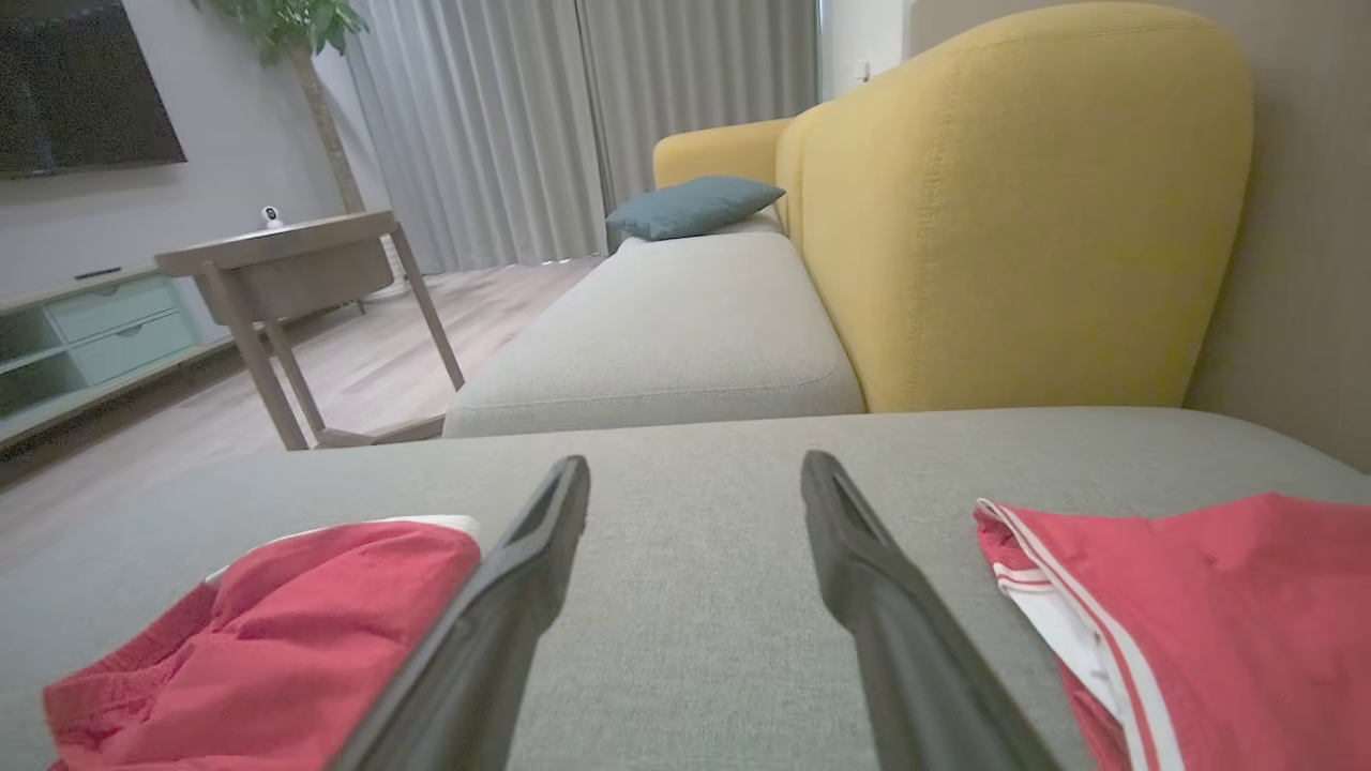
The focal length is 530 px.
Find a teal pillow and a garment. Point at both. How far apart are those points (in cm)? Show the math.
Teal pillow: pixel (702, 205), depth ≈ 166.6 cm
Garment: pixel (1196, 614), depth ≈ 20.1 cm
Difference in the image plane ≈ 79.4 cm
Depth difference = 166.6 − 20.1 = 146.5 cm
Total distance = √(difference in the image plane² + depth difference²) = √(79.4² + 146.5²) = 166.6 cm
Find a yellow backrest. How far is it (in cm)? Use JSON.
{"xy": [1015, 205], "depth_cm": 45.8}
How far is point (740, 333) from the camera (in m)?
0.727
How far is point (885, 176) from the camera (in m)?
0.546
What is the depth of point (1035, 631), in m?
0.237
